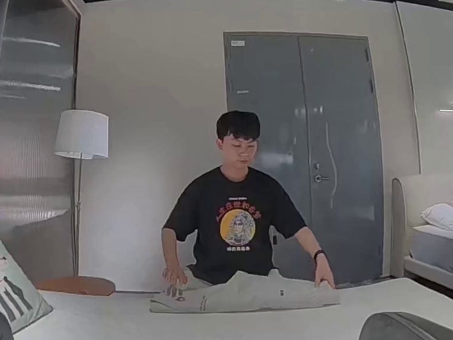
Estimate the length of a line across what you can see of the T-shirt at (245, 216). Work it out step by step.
Physical size ~ 50.5 cm
Opposite edges: (193, 250), (285, 192)
Size in the image = sqrt((285 - 193)**2 + (250 - 192)**2) = 109 px
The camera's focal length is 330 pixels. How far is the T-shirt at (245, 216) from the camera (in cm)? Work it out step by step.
Distance from the camera = focal length * physical size / size in the image = 330 * 50.5 / 109 = 152.9 cm
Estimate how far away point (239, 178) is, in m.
1.519
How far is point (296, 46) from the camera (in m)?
2.908
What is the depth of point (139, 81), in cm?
293.2
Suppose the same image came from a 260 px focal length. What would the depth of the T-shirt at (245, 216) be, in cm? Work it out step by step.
Distance from the camera = focal length * physical size / size in the image = 260 * 50.5 / 109 = 120.5 cm
